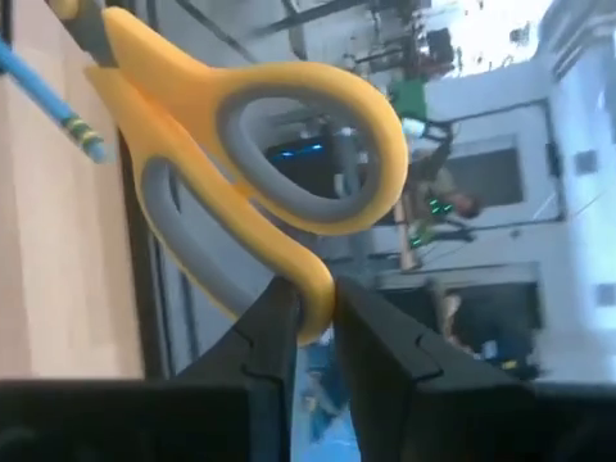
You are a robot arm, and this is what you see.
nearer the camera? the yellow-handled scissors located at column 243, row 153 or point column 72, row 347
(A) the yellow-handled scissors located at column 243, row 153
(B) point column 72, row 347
A
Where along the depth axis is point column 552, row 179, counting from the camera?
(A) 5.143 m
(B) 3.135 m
B
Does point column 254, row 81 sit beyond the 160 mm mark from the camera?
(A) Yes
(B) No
B
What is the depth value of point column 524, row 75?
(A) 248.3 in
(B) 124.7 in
B
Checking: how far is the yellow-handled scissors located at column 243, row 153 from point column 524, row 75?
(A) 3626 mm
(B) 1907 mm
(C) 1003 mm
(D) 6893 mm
A
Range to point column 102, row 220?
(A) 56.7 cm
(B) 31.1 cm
B
